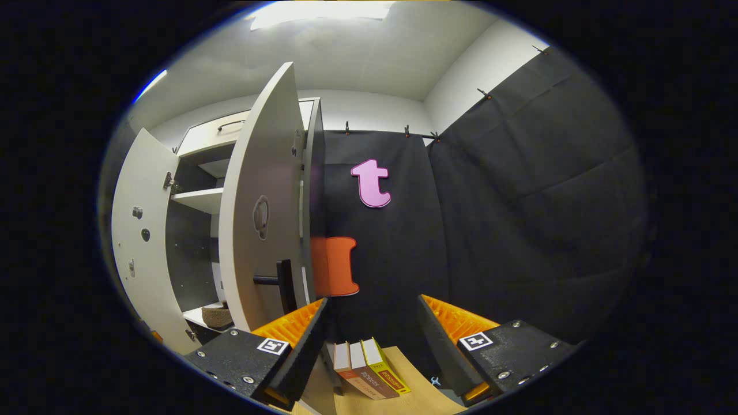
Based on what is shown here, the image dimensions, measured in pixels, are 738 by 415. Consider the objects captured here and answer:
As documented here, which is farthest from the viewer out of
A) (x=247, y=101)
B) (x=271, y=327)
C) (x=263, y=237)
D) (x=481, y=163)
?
(x=247, y=101)

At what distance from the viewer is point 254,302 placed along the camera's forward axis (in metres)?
0.121

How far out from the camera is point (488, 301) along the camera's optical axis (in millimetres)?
510

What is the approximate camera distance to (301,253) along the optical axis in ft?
1.101

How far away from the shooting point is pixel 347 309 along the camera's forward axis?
0.694m

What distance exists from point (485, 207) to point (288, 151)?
2.253 ft

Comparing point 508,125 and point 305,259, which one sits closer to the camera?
point 305,259

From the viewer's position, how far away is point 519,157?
443 millimetres

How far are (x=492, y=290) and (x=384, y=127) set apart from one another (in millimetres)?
1585

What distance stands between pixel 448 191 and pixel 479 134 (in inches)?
14.02

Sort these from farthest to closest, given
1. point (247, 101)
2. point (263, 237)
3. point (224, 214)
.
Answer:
point (247, 101)
point (263, 237)
point (224, 214)

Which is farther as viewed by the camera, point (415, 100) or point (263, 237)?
point (415, 100)

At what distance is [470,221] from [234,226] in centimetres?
78.3

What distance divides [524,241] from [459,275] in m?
0.362

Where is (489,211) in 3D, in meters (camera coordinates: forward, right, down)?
(0.592, 0.456, 0.000)

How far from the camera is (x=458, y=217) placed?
2.536 feet

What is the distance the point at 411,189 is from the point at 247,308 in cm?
84.6

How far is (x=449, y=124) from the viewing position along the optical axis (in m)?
1.325

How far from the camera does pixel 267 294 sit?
0.504ft

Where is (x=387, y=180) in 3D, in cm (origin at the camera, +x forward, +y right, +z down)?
(88.5, 8.4, -17.3)

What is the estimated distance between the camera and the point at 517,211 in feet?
1.530

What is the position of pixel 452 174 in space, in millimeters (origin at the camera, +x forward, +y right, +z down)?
(824, 406, -210)

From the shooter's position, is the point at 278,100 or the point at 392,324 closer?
the point at 278,100
